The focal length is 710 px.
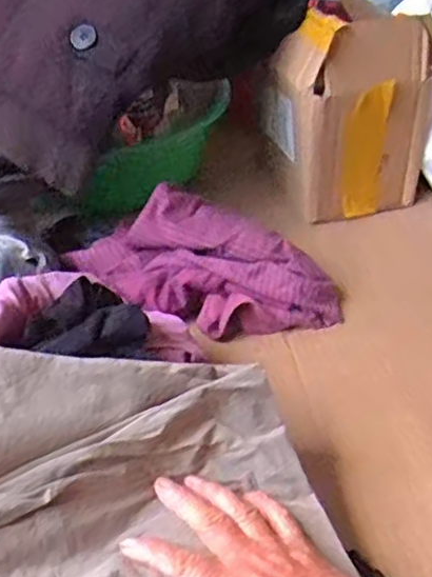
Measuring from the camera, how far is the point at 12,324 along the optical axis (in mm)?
520

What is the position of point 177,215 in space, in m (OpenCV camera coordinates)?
(-0.040, -0.075, 0.730)

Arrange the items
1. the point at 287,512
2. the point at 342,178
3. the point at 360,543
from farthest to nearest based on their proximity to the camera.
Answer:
the point at 342,178, the point at 360,543, the point at 287,512

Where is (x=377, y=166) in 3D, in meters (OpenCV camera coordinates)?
(0.189, -0.142, 0.834)

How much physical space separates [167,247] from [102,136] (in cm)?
12.8

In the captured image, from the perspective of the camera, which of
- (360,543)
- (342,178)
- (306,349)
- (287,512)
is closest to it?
(287,512)

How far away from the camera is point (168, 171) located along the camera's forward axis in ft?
2.97

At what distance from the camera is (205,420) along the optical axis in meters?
0.47

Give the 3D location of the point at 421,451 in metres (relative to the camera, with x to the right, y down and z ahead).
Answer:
(0.169, 0.134, 0.582)

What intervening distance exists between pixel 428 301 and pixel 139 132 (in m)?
0.38

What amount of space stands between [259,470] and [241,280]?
9.88 inches

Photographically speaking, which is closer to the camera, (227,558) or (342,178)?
(227,558)

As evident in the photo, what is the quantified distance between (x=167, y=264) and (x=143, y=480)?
0.31m

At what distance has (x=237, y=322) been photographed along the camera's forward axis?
0.69 meters

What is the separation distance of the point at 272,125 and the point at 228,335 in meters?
0.33

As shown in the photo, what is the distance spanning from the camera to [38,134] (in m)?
0.68

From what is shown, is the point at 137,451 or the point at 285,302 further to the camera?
the point at 285,302

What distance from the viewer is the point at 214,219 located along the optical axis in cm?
72.8

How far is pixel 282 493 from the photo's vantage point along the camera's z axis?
1.553 ft

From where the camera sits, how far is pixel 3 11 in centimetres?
71.8

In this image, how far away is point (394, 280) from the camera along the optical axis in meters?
0.77

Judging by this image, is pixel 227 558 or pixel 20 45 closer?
pixel 227 558

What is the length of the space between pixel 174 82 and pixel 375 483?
501 mm
